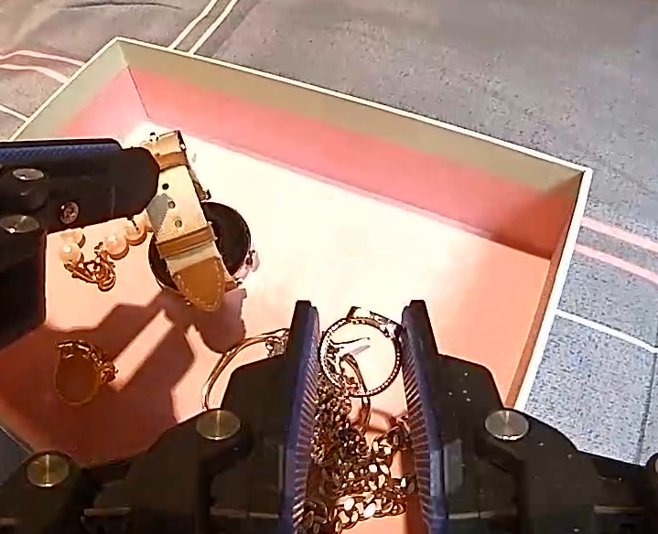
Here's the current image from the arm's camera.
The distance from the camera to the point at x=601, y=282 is 7.8 inches.
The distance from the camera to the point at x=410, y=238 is 8.3 inches.
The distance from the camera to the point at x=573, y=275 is 7.9 inches.
